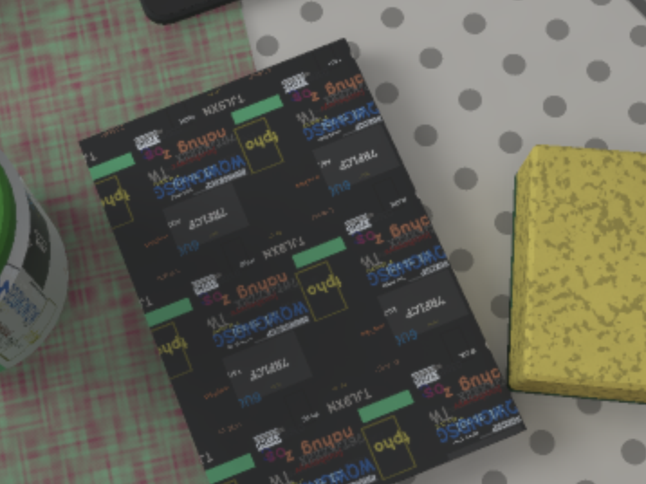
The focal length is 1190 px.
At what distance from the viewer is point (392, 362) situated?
501 millimetres

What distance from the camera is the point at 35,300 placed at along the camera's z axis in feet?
1.521

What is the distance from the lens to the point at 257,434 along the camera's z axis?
0.491m

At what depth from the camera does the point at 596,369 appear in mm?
481

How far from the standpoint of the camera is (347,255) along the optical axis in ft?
1.679

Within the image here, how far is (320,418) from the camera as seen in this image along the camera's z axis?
1.621 ft

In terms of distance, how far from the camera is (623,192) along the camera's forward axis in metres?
0.500

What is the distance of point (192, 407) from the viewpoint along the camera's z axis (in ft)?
1.617
